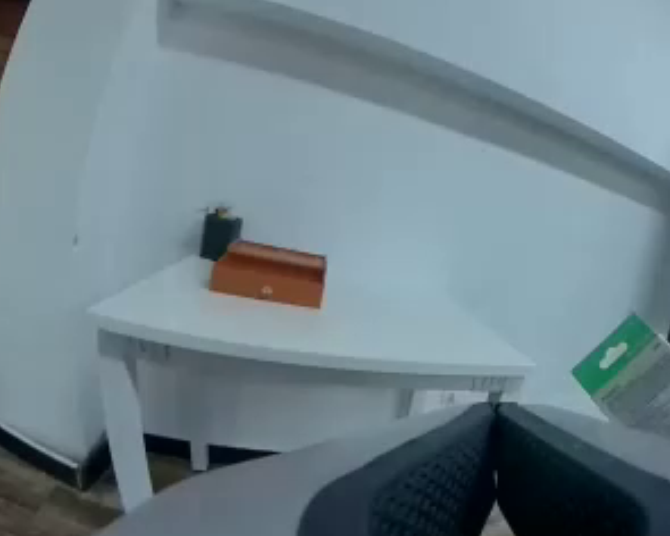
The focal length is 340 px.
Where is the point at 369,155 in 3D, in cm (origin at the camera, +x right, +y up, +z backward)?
(9.9, 38.0, -115.4)

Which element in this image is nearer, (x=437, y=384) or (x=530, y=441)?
(x=530, y=441)

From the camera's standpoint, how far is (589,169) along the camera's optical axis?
1.15 meters

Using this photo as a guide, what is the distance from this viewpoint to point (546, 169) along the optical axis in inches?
45.56

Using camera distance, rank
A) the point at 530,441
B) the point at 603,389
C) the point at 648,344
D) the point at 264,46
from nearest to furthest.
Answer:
the point at 530,441, the point at 648,344, the point at 603,389, the point at 264,46

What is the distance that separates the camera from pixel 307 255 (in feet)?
3.47

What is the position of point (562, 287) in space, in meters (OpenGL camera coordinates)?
(0.950, -0.101, -1.248)

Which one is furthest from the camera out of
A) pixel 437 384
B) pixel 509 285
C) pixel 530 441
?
pixel 509 285

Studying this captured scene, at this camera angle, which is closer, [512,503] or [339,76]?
[512,503]

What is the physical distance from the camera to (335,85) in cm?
111.2

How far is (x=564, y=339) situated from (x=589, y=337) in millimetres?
159

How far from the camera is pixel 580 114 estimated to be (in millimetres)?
967

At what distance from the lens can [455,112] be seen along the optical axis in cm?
112.3

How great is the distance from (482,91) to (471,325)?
0.85m

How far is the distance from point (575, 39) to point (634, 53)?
361 millimetres

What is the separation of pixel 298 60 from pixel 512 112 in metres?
0.81

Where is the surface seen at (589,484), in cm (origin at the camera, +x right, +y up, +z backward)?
(5.0, -5.1, -5.4)

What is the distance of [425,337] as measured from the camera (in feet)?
2.48

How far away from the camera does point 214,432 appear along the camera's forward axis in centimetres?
133.1

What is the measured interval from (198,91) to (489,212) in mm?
1098

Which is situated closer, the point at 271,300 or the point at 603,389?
the point at 603,389

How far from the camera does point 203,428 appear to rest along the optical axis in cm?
132.6

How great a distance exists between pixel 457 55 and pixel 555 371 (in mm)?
1403
